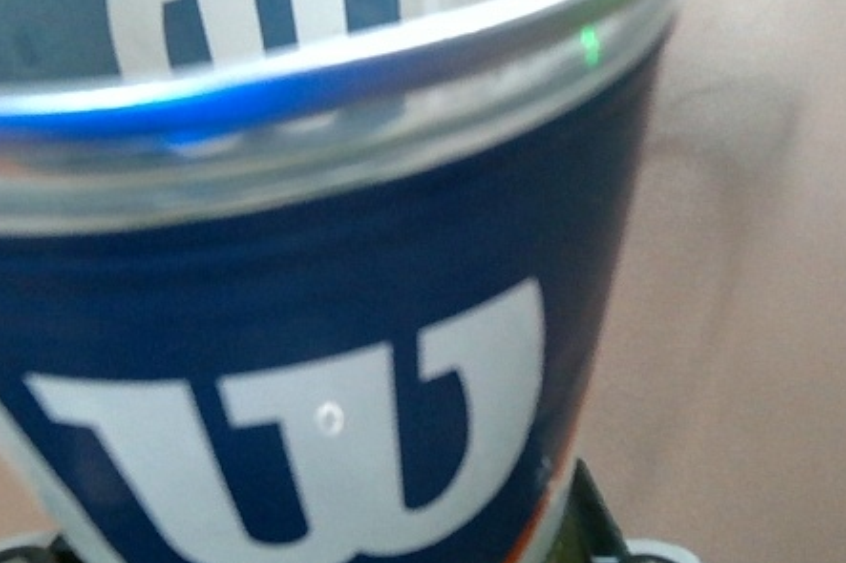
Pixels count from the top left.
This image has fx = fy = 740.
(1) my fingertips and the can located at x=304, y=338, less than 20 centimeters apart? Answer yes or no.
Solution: Yes.
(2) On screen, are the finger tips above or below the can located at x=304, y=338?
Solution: Below.
